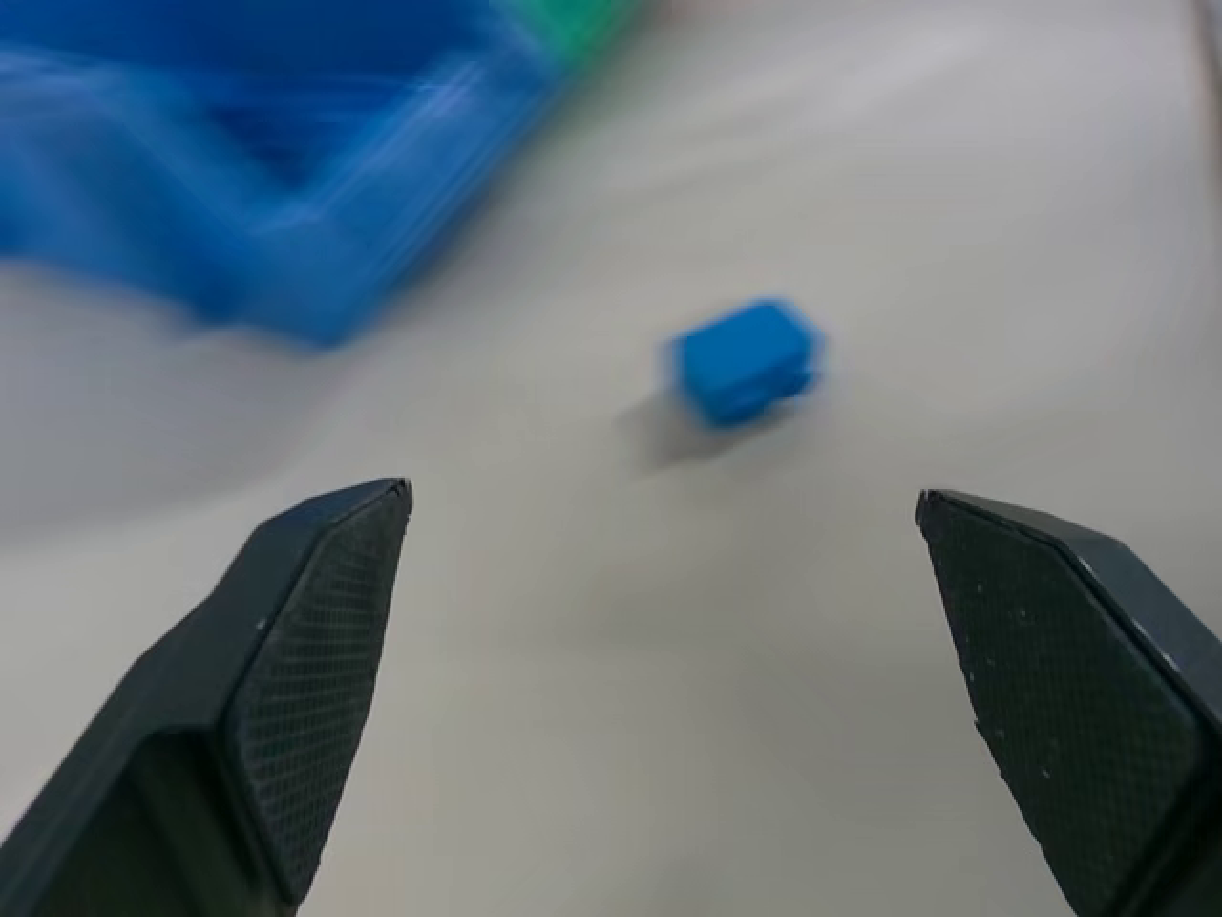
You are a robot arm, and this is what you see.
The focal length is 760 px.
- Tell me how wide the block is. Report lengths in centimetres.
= 3.6
